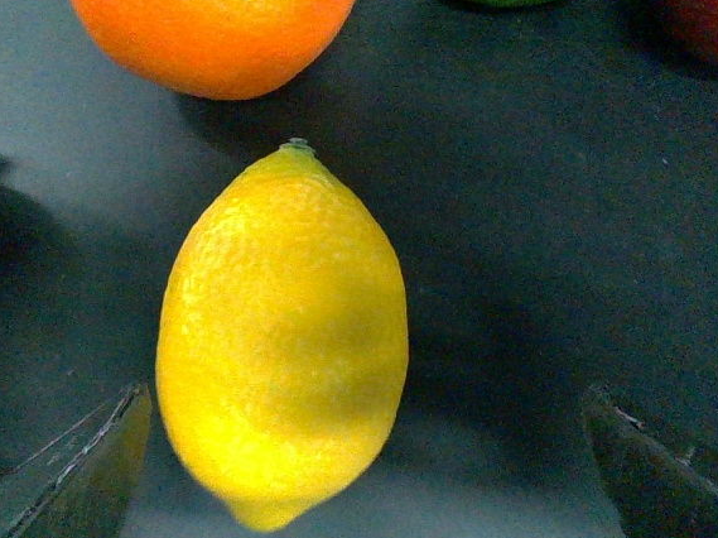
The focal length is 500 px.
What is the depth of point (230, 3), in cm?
12.6
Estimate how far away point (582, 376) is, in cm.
16.1
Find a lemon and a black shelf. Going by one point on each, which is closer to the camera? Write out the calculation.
Lemon: pixel (284, 336), depth ≈ 10.4 cm
Black shelf: pixel (523, 234), depth ≈ 17.7 cm
Depths: 10.4 < 17.7
Answer: lemon
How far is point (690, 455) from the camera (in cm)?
7.7
